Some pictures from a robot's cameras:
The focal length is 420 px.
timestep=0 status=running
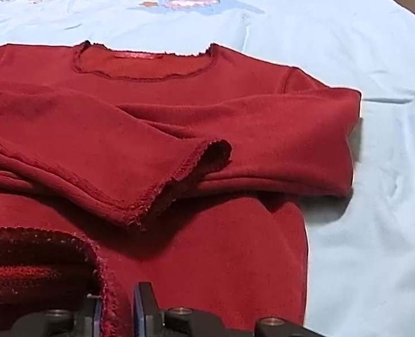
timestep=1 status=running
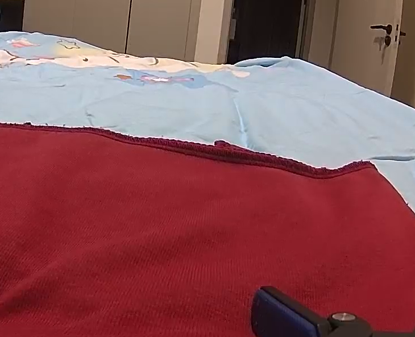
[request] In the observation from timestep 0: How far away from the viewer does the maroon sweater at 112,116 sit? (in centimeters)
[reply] ~29.8 cm.
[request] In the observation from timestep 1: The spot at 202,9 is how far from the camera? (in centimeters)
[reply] ~277.7 cm.
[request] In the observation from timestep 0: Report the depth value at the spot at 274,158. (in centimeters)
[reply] ~25.2 cm.
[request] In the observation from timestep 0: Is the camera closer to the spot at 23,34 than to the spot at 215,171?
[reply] No.
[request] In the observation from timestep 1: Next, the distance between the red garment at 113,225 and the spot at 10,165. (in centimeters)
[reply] ~8.2 cm.
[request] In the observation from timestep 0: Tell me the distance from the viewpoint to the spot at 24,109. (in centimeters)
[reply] ~30.3 cm.
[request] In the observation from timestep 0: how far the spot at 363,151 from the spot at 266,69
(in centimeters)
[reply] ~14.3 cm.
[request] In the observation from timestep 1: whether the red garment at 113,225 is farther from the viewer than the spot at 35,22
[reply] No.
